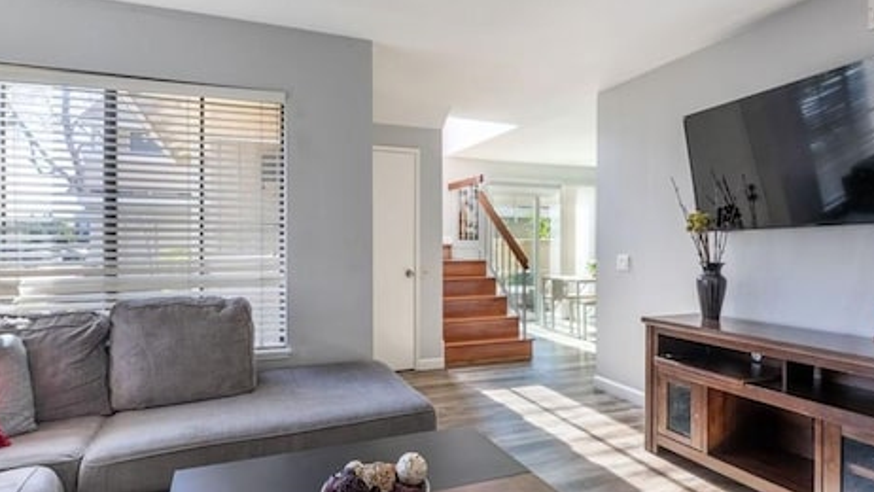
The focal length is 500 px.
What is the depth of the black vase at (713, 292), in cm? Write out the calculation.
Edge pixels: (711, 262), (711, 324)
Real size ≈ 35.0 cm
Apparent size = 324 - 262 = 62 px
Depth = focal length · real size / apparent size = 500 · 35.0 / 62 = 282.3 cm
